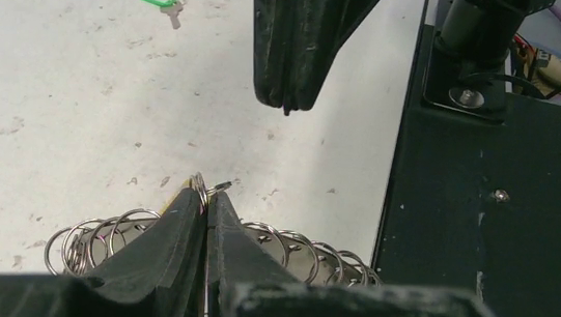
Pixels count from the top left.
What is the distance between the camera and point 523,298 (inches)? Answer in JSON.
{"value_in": 12.0}
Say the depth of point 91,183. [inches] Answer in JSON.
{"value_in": 12.7}
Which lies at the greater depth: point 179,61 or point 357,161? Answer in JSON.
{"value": "point 179,61"}
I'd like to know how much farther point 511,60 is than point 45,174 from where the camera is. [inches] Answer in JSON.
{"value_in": 6.4}
